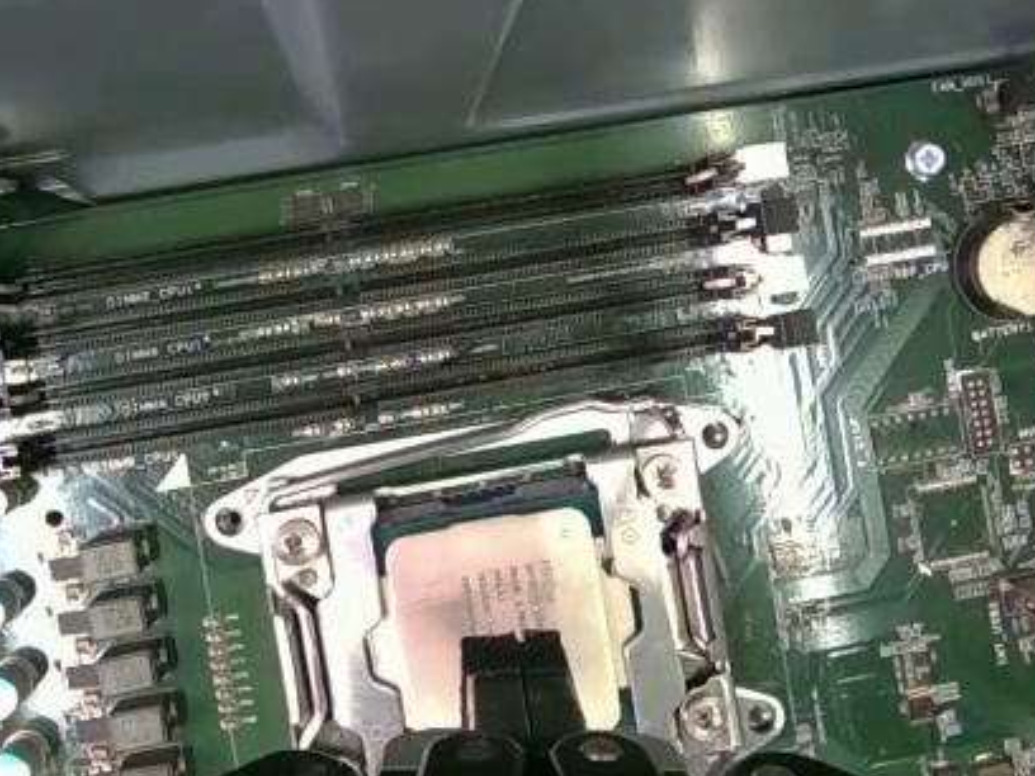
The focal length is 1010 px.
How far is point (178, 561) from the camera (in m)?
0.188
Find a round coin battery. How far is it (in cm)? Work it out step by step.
Location: (1021, 267)
Edges: (1014, 204), (1014, 318)
Span in pixels = 318 - 204 = 114 px
Physical span ~ 2.2 cm
Depth = focal length * physical span / span in pixels = 1010 * 2.2 / 114 = 19.5 cm
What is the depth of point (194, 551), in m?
0.189
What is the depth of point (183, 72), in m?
0.125
